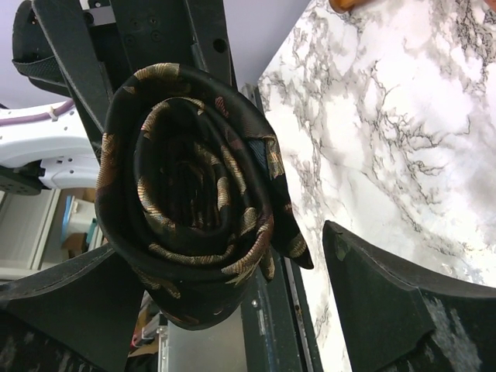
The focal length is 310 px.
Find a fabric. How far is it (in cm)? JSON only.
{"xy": [194, 203], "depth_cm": 11.6}
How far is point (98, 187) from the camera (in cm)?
10.0
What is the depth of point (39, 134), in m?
0.333
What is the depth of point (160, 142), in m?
0.117
